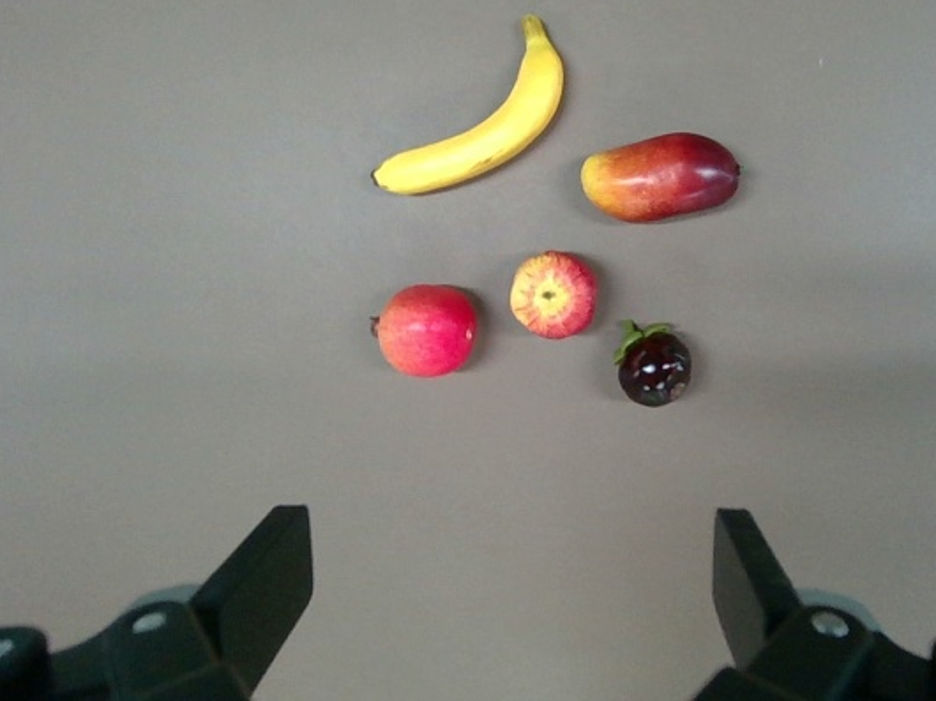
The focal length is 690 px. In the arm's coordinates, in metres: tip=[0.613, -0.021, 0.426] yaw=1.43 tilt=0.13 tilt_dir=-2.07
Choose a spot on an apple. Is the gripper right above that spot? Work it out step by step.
Apple: at (555, 281)
Going straight down, the gripper lands at: (602, 334)
Error right in the image ~ -0.032 m
Error up in the image ~ 0.049 m
Image right, in the arm's axes = (cos(yaw), sin(yaw)) = (cos(1.43), sin(1.43)) = (0.140, 0.990)
Image up, in the arm's axes = (-sin(yaw), cos(yaw)) = (-0.990, 0.140)
Move = error right * image right + error up * image up = -0.032 * (0.140, 0.990) + 0.049 * (-0.990, 0.140) = (-0.053, -0.025) m
Goal = tip + move = (0.613, -0.021) + (-0.053, -0.025) = (0.560, -0.046) m
Length of the move = sqrt((-0.053)**2 + (-0.025)**2) = 0.059 m
Lined up (within 0.02 m)? 0.059 >= 0.02, so no
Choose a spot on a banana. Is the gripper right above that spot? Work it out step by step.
Banana: at (433, 166)
Going straight down, the gripper lands at: (602, 334)
Error right in the image ~ -0.133 m
Error up in the image ~ 0.143 m
Image right, in the arm's axes = (cos(yaw), sin(yaw)) = (cos(1.43), sin(1.43)) = (0.140, 0.990)
Image up, in the arm's axes = (-sin(yaw), cos(yaw)) = (-0.990, 0.140)
Move = error right * image right + error up * image up = -0.133 * (0.140, 0.990) + 0.143 * (-0.990, 0.140) = (-0.160, -0.112) m
Goal = tip + move = (0.613, -0.021) + (-0.160, -0.112) = (0.453, -0.133) m
Length of the move = sqrt((-0.160)**2 + (-0.112)**2) = 0.195 m
Lined up (within 0.02 m)? 0.195 >= 0.02, so no
